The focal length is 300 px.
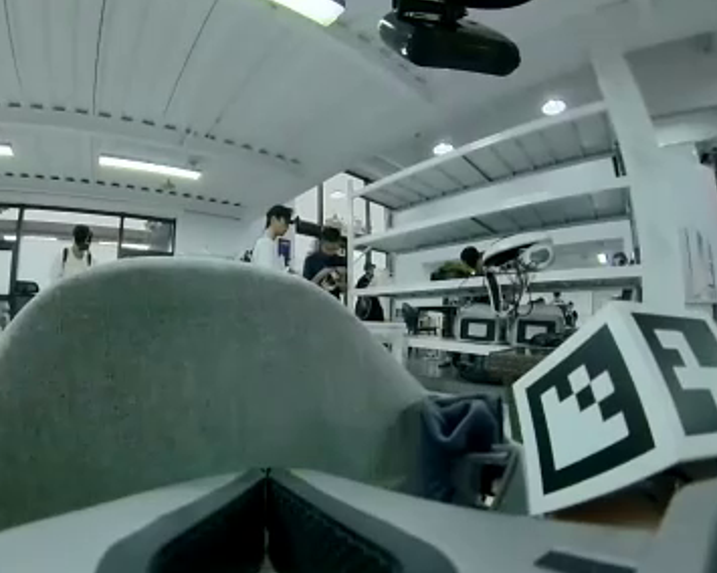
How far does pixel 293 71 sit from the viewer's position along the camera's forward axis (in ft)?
7.678

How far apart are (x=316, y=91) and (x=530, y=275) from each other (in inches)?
92.91

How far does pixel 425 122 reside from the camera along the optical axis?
2925mm

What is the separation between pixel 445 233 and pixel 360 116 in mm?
1663

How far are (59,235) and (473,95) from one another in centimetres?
531.5

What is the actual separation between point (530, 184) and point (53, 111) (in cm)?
427.8

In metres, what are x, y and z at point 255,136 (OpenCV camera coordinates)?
(-1.088, -1.774, 3.216)

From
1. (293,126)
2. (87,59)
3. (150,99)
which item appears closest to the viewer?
(87,59)

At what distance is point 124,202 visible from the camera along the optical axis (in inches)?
145.32

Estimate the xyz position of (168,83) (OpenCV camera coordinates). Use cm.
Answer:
(-154.0, -190.8, 212.2)

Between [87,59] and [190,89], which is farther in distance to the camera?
[190,89]

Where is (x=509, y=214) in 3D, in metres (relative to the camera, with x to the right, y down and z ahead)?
(0.937, -0.439, 1.896)

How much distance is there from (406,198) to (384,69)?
3.574ft

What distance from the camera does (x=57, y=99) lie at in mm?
1741

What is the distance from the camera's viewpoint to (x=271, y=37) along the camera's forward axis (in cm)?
193.6

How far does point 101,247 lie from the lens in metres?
3.438

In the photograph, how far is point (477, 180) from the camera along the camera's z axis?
2432mm

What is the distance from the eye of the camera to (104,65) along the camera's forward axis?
1.655 m

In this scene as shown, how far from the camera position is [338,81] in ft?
8.320

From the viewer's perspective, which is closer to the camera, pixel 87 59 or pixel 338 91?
pixel 87 59

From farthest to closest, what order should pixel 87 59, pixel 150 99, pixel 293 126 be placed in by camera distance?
pixel 293 126
pixel 150 99
pixel 87 59

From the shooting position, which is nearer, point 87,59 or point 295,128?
point 87,59

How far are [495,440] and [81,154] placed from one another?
15.186 feet
